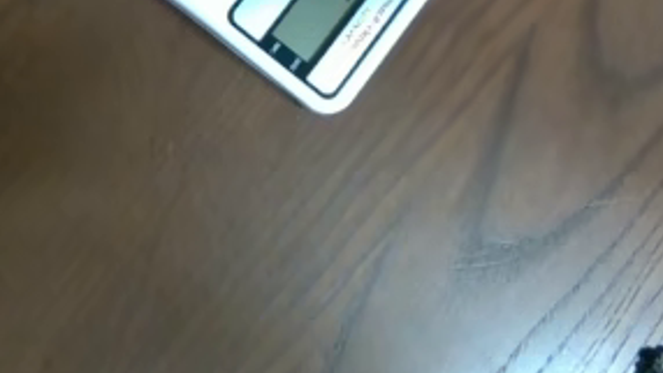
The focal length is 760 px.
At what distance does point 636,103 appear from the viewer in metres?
0.346

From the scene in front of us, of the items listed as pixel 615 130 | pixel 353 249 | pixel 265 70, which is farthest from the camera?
pixel 615 130

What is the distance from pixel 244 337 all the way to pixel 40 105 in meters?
0.129

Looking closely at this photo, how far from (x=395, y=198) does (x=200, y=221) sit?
83 millimetres

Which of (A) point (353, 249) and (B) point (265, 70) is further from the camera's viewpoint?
(A) point (353, 249)

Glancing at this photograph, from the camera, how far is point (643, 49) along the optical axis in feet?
1.140

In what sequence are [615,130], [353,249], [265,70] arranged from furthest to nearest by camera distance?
[615,130], [353,249], [265,70]

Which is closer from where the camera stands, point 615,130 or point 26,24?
point 26,24

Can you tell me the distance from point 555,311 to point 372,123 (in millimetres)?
113

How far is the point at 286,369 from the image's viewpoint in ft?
1.039

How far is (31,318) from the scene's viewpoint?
301 millimetres

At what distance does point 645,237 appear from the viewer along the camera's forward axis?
34.4 centimetres

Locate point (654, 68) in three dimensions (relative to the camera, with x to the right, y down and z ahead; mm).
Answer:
(144, -54, 348)

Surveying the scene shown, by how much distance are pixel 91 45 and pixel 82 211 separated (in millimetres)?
70

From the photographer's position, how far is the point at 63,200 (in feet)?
1.000

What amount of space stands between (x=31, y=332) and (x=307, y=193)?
12.7 cm

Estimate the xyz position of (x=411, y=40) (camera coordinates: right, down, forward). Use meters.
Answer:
(0.034, -0.064, 0.331)

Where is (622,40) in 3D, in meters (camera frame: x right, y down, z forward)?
(0.129, -0.066, 0.346)

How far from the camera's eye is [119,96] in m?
0.310

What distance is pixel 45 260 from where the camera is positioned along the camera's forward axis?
0.303 m

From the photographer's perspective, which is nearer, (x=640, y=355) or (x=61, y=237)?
(x=61, y=237)

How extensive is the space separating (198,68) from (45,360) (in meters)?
0.136

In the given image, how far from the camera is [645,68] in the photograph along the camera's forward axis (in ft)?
1.140
